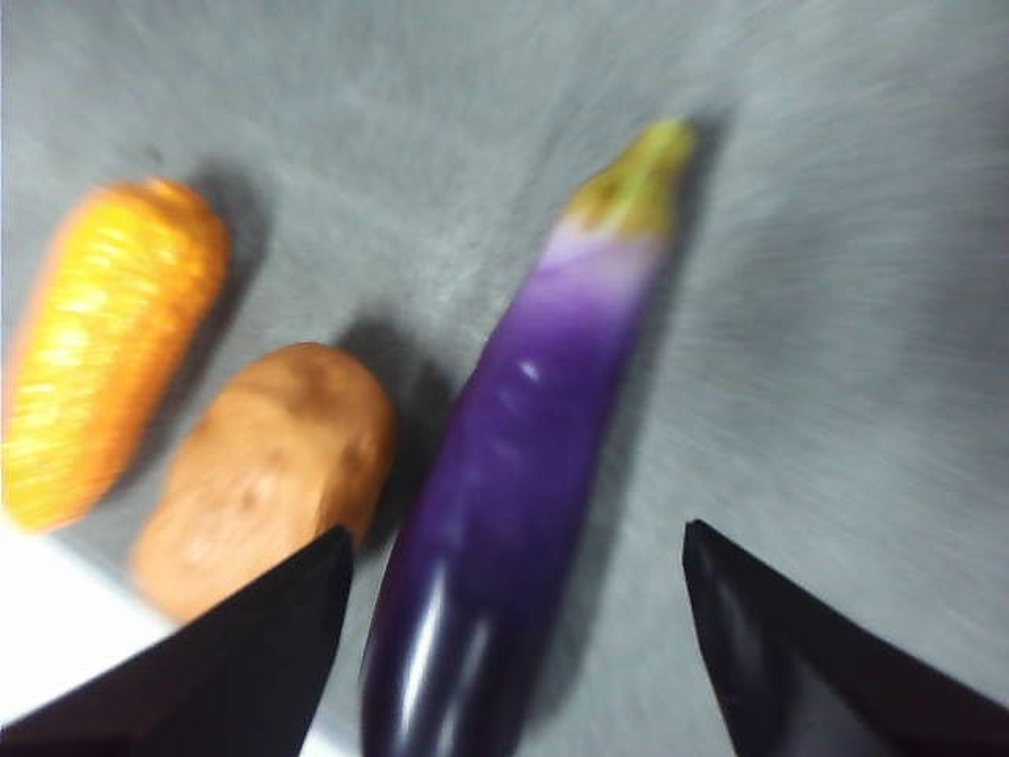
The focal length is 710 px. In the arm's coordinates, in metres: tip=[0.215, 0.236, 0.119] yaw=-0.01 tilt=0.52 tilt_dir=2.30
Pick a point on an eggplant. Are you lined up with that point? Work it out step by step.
Eggplant: at (521, 475)
Where the gripper would land: (630, 478)
Gap right in the image ≈ -0.019 m
Gap up in the image ≈ 0.005 m
Image right, in the arm's axes = (cos(yaw), sin(yaw)) = (cos(-0.01), sin(-0.01)) = (1.000, -0.010)
Image up, in the arm's axes = (-sin(yaw), cos(yaw)) = (0.010, 1.000)
Move = gap right * image right + gap up * image up = -0.019 * (1.000, -0.010) + 0.005 * (0.010, 1.000) = (-0.019, 0.005) m
Goal = tip + move = (0.215, 0.236) + (-0.019, 0.005) = (0.196, 0.241) m
Distance to move = sqrt((-0.019)^2 + 0.005^2) = 0.01965 m
Lined up (within 0.02 m)? 0.01965 < 0.02, so yes
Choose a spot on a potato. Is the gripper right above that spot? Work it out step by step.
Potato: at (276, 475)
Where the gripper would land: (630, 478)
Gap right in the image ≈ -0.086 m
Gap up in the image ≈ 0.002 m
Image right, in the arm's axes = (cos(yaw), sin(yaw)) = (cos(-0.01), sin(-0.01)) = (1.000, -0.010)
Image up, in the arm's axes = (-sin(yaw), cos(yaw)) = (0.010, 1.000)
Move = gap right * image right + gap up * image up = -0.086 * (1.000, -0.010) + 0.002 * (0.010, 1.000) = (-0.086, 0.003) m
Goal = tip + move = (0.215, 0.236) + (-0.086, 0.003) = (0.129, 0.239) m
Distance to move = sqrt((-0.086)^2 + 0.003^2) = 0.086 m
Lined up (within 0.02 m)? 0.086 >= 0.02, so no
